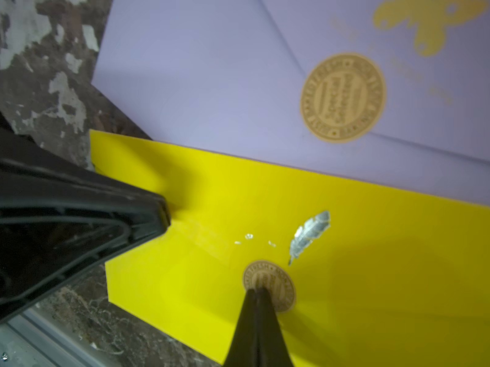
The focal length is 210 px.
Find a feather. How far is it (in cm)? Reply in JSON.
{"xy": [308, 233], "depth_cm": 8.3}
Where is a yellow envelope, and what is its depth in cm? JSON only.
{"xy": [377, 269], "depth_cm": 7.8}
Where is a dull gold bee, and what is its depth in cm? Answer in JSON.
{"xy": [425, 29], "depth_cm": 5.8}
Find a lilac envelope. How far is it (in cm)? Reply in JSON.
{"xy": [202, 79], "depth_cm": 8.6}
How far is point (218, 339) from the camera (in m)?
0.111
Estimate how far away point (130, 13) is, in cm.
9.4
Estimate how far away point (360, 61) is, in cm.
6.5
